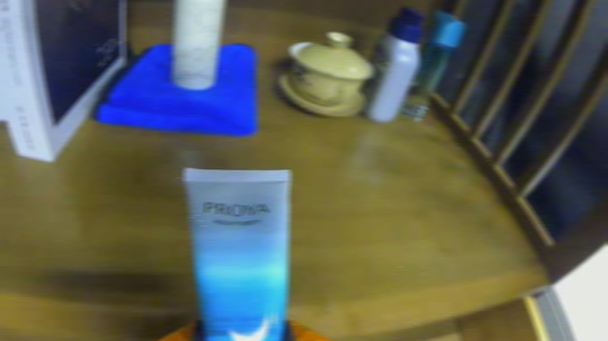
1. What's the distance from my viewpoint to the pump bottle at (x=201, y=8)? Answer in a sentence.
Relative to the camera, the pump bottle at (x=201, y=8) sits at a depth of 26 centimetres.
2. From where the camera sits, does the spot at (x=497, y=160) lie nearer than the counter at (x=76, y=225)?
no
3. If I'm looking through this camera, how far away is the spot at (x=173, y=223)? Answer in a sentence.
Looking through the camera, the spot at (x=173, y=223) is about 22 centimetres away.
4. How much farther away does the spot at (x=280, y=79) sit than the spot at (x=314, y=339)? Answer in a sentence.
Taking the spot at (x=314, y=339) as the reference, the spot at (x=280, y=79) is farther away by 27 centimetres.
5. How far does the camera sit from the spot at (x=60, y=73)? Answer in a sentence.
The camera sees the spot at (x=60, y=73) at a depth of 21 centimetres.
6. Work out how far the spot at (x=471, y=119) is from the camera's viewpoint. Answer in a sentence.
The camera is separated from the spot at (x=471, y=119) by 39 centimetres.
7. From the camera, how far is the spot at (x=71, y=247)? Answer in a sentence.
The z-distance from the camera to the spot at (x=71, y=247) is 18 centimetres.
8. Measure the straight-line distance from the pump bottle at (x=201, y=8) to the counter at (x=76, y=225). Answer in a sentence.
The segment joining the pump bottle at (x=201, y=8) and the counter at (x=76, y=225) has a length of 21 centimetres.
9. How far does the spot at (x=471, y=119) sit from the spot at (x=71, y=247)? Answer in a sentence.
In the real scene, the spot at (x=71, y=247) and the spot at (x=471, y=119) are separated by 41 centimetres, point to point.
